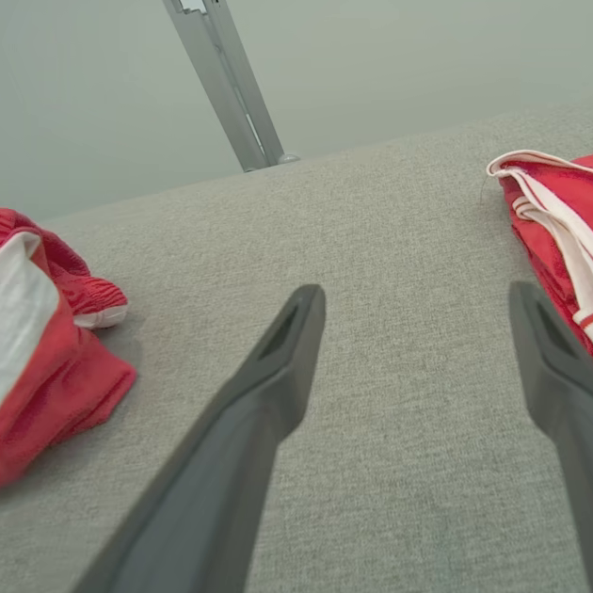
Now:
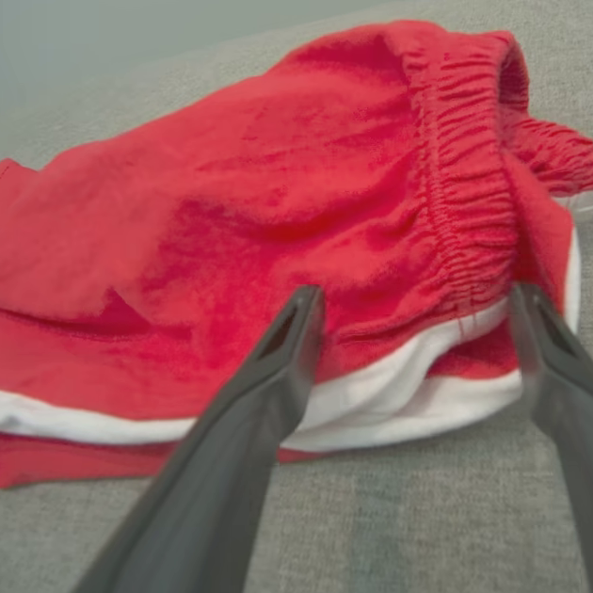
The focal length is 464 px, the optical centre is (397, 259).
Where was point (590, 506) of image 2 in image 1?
on the gripper
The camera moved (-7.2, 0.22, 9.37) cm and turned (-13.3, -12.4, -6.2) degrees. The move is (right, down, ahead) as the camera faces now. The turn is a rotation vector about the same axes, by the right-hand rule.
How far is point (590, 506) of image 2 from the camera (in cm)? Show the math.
In image 1: it moves with the camera, so can't triangulate
Estimated depth ~ 6.8 cm
